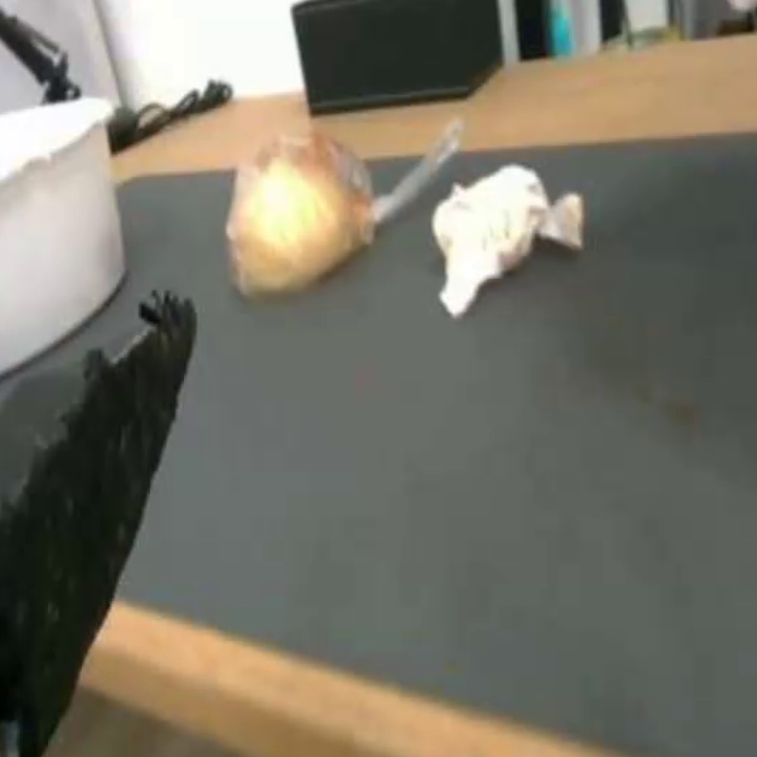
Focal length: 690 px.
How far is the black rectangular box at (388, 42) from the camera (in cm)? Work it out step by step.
True size: about 22.2 cm
Endpoints: (301, 60), (498, 20)
Size in pixels = sqrt((498 - 301)^2 + (60 - 20)^2) = 201 px
Depth = focal length * true size / size in pixels = 690 * 22.2 / 201 = 76.2 cm
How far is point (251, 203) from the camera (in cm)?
42.4
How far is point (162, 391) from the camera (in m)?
0.11
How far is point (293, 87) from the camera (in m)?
0.95
